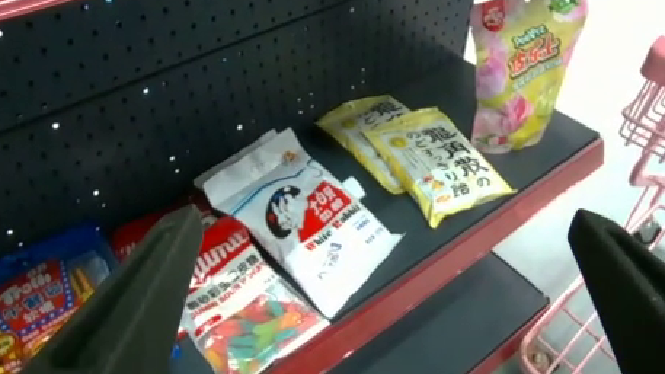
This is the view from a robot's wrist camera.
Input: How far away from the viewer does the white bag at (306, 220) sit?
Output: 54 cm
